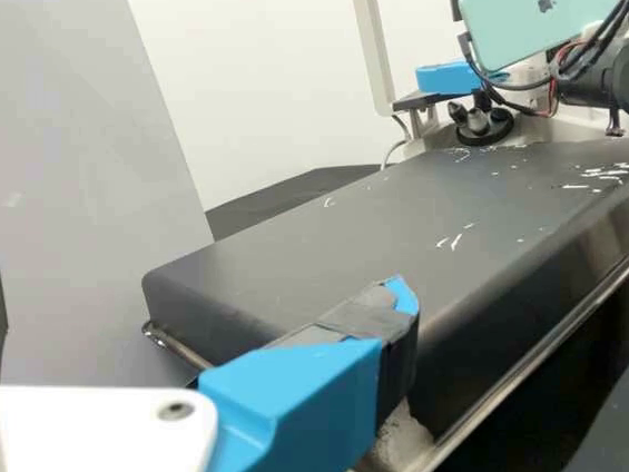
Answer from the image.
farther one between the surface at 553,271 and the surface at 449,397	The surface at 553,271
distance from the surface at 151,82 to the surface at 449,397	38.8 cm
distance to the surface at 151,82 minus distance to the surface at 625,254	15.1 cm
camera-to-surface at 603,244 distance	28.9 cm
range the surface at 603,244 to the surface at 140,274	35.8 cm
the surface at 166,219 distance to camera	46.5 cm
